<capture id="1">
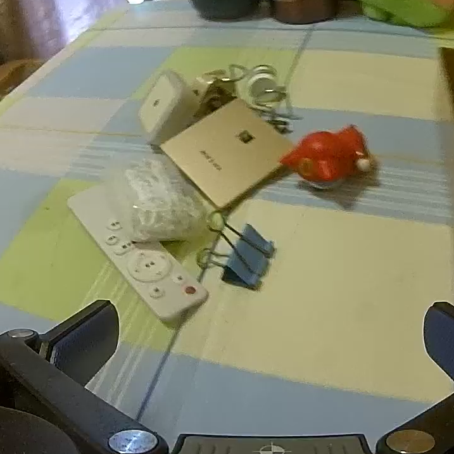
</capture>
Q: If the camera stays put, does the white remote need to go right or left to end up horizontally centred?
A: Right
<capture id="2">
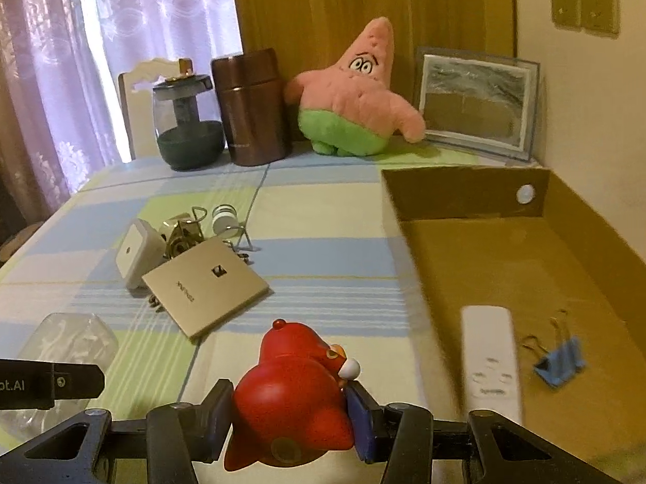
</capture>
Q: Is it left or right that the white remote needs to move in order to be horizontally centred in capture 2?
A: Left
